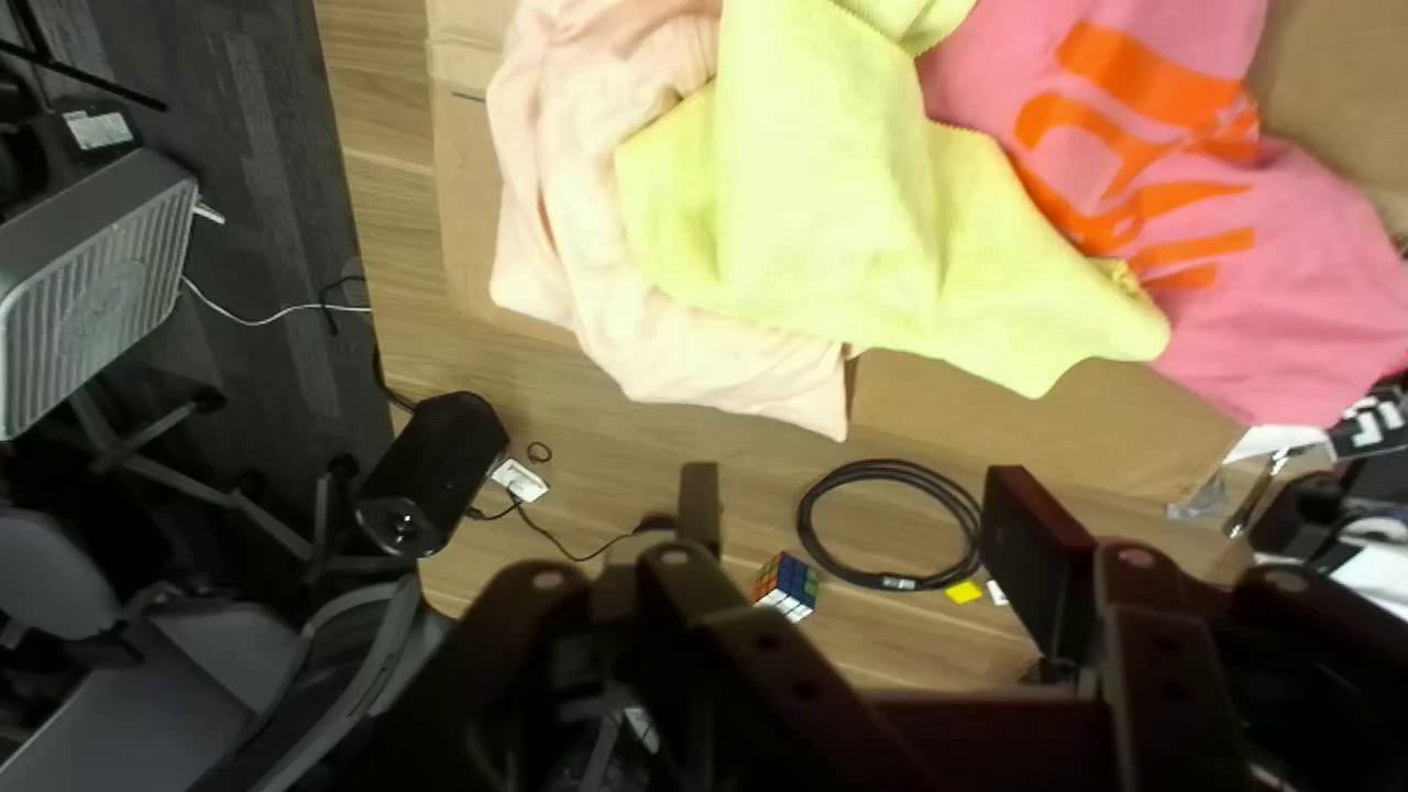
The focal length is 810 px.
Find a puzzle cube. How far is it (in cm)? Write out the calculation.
Pixel: (785, 583)
Endpoints: (759, 573), (816, 599)
Size in the image = sqrt((816 - 759)^2 + (599 - 573)^2) = 63 px
Real size ≈ 7.8 cm
Distance = focal length * real size / size in the image = 810 * 7.8 / 63 = 100.3 cm
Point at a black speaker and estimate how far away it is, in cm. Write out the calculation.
Pixel: (436, 472)
Endpoints: (380, 549), (481, 398)
Size in the image = sqrt((481 - 380)^2 + (549 - 398)^2) = 182 px
Real size ≈ 20.2 cm
Distance = focal length * real size / size in the image = 810 * 20.2 / 182 = 89.9 cm
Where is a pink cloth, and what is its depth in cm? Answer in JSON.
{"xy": [1310, 253], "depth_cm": 34.5}
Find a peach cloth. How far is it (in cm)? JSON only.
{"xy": [660, 341], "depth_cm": 40.2}
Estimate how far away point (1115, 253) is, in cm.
34.2
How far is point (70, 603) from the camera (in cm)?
215.3
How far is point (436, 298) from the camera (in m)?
0.872
